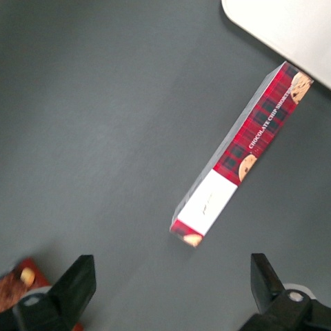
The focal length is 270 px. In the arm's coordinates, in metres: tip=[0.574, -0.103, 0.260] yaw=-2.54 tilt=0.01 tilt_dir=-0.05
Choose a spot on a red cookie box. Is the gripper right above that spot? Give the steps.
Red cookie box: at (243, 148)
Where the gripper would land: (182, 177)
Error right in the image ≈ 0.074 m
Error up in the image ≈ 0.051 m
Image right, in the arm's axes = (cos(yaw), sin(yaw)) = (cos(-2.54), sin(-2.54)) = (-0.824, -0.566)
Image up, in the arm's axes = (-sin(yaw), cos(yaw)) = (0.566, -0.824)
Move = error right * image right + error up * image up = 0.074 * (-0.824, -0.566) + 0.051 * (0.566, -0.824) = (-0.032, -0.084) m
Target = tip + move = (0.574, -0.103) + (-0.032, -0.084) = (0.542, -0.187) m
Length of the move = sqrt((-0.032)^2 + (-0.084)^2) = 0.090 m
Lined up (within 0.02 m)? 0.090 >= 0.02, so no
